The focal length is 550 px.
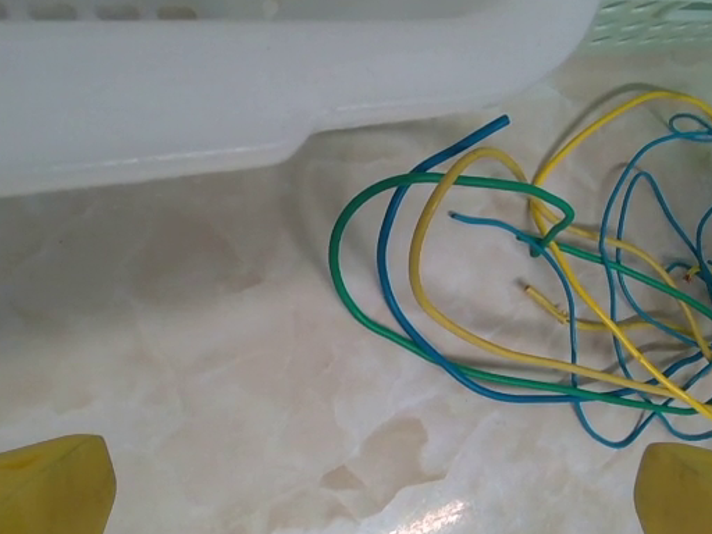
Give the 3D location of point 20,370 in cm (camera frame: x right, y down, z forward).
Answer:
(-8.6, 2.7, 14.1)

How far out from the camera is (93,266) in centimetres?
15.0

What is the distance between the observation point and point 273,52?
0.064m

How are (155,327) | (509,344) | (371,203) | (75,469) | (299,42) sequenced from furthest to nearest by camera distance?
1. (509,344)
2. (371,203)
3. (155,327)
4. (75,469)
5. (299,42)

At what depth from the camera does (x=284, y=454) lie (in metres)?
0.168

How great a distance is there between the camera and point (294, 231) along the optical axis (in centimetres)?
17.4

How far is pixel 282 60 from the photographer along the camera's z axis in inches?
2.53

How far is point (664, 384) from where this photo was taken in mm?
214

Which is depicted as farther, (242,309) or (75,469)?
(242,309)

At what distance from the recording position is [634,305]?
233 mm

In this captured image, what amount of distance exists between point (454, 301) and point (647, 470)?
110mm

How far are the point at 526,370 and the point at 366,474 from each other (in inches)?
2.95

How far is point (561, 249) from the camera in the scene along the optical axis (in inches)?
8.58

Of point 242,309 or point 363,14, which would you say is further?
point 242,309

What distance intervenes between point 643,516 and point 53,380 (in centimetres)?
13.9

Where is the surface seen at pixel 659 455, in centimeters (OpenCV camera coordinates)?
(4.9, 3.1, 8.7)

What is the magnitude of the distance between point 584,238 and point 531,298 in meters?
0.039

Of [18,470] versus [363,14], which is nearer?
[18,470]

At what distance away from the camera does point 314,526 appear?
171 millimetres

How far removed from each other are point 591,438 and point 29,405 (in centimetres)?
20.1

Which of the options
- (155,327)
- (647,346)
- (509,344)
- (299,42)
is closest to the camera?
(299,42)

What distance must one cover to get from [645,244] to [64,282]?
9.05 inches

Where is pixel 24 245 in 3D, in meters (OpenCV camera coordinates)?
(-0.086, -0.006, 0.143)
